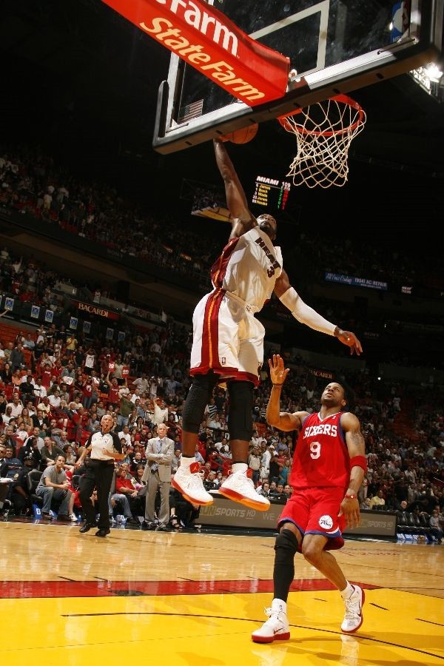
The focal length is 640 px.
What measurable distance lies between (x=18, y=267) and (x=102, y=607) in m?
17.8

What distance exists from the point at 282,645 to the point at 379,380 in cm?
3011

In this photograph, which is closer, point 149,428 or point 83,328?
point 149,428

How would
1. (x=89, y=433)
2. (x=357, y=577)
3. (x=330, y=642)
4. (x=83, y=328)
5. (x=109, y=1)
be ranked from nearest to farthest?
1. (x=109, y=1)
2. (x=330, y=642)
3. (x=357, y=577)
4. (x=89, y=433)
5. (x=83, y=328)

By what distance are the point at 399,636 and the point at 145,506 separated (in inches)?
319

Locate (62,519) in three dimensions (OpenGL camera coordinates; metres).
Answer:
(-2.79, -3.27, -11.20)

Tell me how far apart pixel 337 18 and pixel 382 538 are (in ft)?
50.8

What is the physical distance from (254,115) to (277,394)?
213 centimetres

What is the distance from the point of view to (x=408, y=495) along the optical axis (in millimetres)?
20438

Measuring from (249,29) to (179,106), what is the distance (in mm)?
702

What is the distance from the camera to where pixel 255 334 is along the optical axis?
4.38 metres

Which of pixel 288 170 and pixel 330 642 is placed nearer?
pixel 330 642

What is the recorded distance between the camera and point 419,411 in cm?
3039

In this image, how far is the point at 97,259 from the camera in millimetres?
24891

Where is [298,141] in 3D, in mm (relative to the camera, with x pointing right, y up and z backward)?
(913, 2281, -7629)

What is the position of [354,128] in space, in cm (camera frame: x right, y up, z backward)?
(178, 274, -857)

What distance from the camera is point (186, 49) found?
379 cm

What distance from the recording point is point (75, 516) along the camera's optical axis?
11.8 meters

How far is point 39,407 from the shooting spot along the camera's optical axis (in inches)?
557

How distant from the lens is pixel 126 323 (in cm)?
2406

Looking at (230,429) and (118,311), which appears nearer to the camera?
(230,429)

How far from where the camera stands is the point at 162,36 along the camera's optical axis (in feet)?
12.2

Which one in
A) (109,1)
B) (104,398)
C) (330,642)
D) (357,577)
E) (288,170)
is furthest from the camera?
(288,170)
